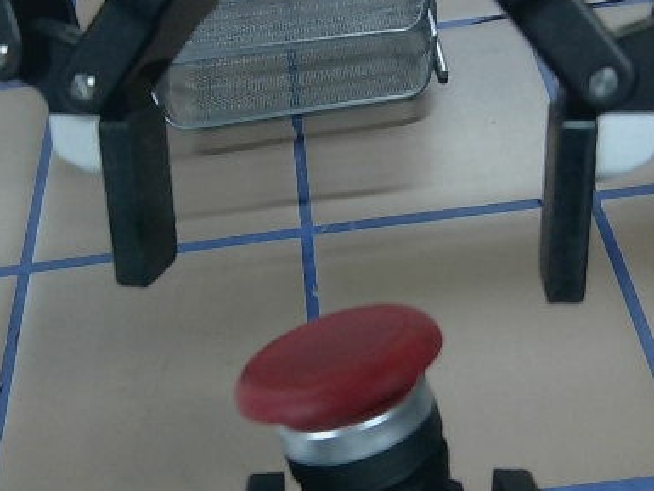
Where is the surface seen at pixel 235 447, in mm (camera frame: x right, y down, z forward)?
(-59, 131, 517)

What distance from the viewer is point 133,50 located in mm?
156

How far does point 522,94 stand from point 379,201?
0.156 metres

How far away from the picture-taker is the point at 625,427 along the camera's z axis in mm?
507

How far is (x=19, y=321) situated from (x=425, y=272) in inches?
11.60

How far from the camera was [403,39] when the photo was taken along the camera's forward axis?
0.688 metres

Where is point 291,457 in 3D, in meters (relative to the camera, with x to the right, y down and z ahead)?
(-0.007, 0.042, 0.160)

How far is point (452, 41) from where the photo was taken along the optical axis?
2.241 ft

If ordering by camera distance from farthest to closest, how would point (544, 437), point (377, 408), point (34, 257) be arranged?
point (34, 257)
point (544, 437)
point (377, 408)

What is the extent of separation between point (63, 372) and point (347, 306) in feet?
0.660

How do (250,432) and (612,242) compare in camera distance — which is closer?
(250,432)

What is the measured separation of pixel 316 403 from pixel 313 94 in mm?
535

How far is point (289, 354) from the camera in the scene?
6.66 inches

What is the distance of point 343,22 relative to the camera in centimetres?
69.4

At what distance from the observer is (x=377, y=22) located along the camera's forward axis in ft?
2.268

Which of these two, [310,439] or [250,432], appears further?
[250,432]

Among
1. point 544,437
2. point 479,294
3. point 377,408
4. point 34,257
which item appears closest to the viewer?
point 377,408

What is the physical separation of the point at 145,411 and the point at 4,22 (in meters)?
0.413

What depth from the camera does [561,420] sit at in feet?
1.681

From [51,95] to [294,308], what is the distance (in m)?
0.408

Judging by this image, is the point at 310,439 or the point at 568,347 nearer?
the point at 310,439

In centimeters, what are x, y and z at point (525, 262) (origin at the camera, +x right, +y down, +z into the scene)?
(14.3, 1.2, 57.1)

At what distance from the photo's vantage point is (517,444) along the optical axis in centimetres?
50.7
